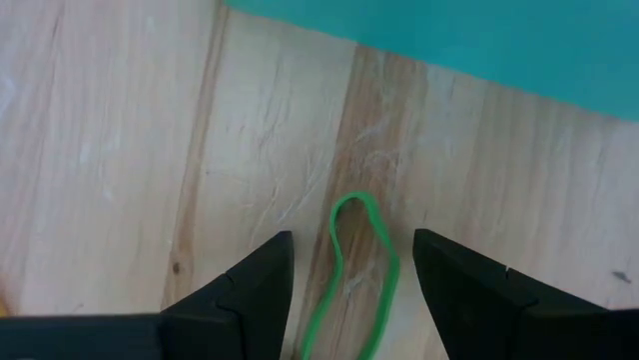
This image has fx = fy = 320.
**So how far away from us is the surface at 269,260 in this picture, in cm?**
Its depth is about 8.1 cm.

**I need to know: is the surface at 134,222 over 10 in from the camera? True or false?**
False.

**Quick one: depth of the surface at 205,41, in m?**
Roughly 0.099 m from the viewpoint.

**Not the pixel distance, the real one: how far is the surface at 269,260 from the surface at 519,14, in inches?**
That's roughly 4.2 in.

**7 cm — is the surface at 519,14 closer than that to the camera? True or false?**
False.

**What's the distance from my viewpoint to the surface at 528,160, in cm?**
Somewhere near 10.8 cm.

